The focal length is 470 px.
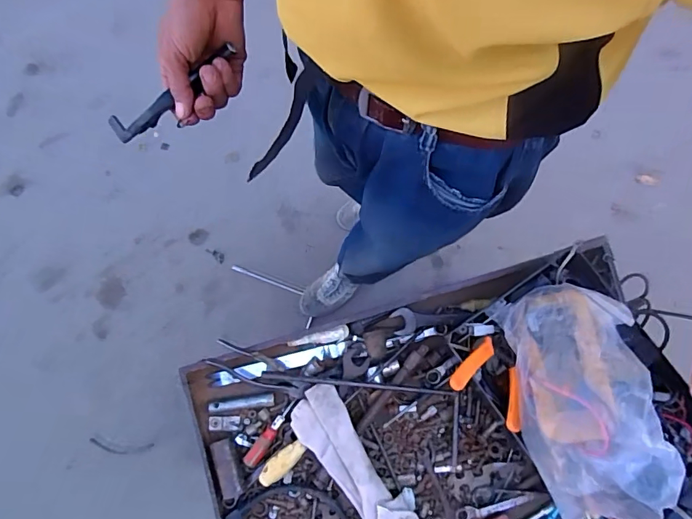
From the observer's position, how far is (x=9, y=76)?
1.429 m

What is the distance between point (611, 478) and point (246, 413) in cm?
46.9

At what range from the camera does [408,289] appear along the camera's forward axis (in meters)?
1.350

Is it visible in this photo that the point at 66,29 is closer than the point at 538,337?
No

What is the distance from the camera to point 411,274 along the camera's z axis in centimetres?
136.3

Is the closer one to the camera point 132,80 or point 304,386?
point 304,386

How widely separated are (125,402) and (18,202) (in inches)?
27.21

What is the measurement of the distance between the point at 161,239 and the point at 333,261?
533mm

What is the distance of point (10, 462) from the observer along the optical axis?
1203mm

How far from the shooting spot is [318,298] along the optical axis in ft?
4.304

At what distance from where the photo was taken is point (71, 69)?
1484 mm

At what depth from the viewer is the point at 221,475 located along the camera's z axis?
638 mm

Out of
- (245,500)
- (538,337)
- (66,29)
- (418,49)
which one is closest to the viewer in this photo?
(418,49)

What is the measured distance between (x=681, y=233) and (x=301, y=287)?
1110 millimetres

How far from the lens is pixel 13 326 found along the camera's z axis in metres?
1.250

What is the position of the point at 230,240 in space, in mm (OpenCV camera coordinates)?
(-347, -57, 1383)

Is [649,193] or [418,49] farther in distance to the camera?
[649,193]

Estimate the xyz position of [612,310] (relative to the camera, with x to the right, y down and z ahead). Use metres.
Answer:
(0.326, 0.063, 0.583)

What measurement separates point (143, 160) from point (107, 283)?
398 millimetres

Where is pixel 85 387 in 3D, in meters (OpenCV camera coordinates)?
(-0.722, 0.354, 1.253)

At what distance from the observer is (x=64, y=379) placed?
48.97 inches

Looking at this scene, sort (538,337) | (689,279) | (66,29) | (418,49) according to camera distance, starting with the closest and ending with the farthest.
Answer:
(418,49), (538,337), (689,279), (66,29)

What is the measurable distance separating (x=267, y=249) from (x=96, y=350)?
55.8 cm
